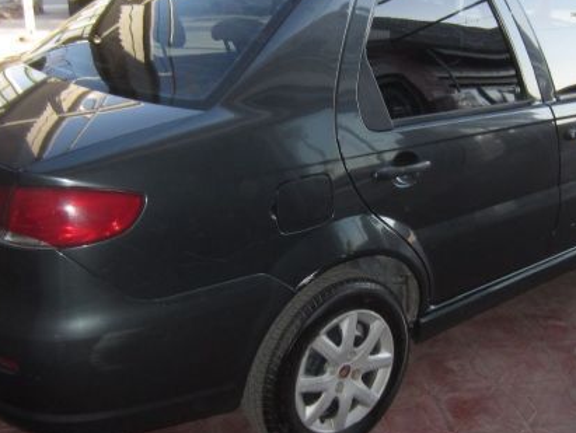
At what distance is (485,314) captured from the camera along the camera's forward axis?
388 centimetres

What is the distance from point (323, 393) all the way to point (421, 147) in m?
0.90

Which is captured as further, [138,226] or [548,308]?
[548,308]

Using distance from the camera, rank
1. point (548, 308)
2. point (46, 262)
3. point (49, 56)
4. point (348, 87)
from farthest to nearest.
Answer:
1. point (548, 308)
2. point (49, 56)
3. point (348, 87)
4. point (46, 262)

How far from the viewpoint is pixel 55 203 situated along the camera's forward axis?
2.17m

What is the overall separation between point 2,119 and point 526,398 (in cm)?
218

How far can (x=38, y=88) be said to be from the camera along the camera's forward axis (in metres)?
2.72

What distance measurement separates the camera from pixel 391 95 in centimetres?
286

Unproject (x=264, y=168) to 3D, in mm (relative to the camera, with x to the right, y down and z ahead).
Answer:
(-70, -141, 2406)

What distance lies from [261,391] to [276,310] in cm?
29

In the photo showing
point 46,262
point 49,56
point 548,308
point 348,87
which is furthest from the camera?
point 548,308

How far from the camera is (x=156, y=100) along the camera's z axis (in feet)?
8.20

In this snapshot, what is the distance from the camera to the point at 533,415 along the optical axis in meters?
3.09

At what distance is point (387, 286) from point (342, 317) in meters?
0.22

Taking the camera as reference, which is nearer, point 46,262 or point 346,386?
point 46,262

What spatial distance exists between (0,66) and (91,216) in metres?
1.26

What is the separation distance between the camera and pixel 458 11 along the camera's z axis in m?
3.10

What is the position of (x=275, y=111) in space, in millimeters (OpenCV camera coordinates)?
(-38, -320, 2472)

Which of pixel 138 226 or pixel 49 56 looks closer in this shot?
pixel 138 226

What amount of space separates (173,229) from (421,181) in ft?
3.12

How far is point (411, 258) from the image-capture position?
9.31ft

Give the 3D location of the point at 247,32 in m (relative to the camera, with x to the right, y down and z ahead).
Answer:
(-0.13, -0.60, 2.65)

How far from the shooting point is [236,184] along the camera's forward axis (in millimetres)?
2362
